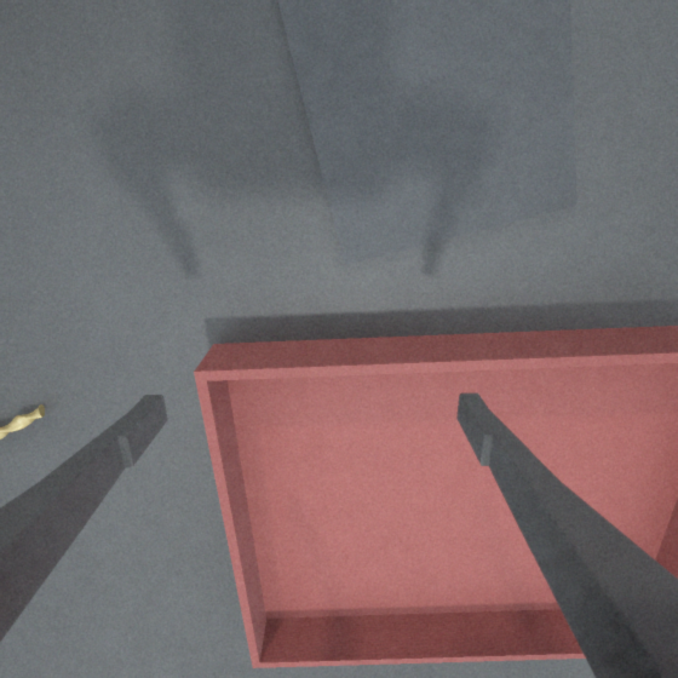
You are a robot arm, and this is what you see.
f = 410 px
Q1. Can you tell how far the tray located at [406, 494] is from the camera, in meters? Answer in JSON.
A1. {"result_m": 0.245}

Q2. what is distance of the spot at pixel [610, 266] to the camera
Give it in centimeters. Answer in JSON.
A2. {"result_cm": 19.5}

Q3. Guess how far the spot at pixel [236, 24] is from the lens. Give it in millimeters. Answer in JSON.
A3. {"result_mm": 159}

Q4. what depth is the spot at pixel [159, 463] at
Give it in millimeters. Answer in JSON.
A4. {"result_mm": 239}

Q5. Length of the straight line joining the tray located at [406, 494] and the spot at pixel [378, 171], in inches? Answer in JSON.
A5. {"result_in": 7.1}

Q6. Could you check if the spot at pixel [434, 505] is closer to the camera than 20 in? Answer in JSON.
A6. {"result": true}

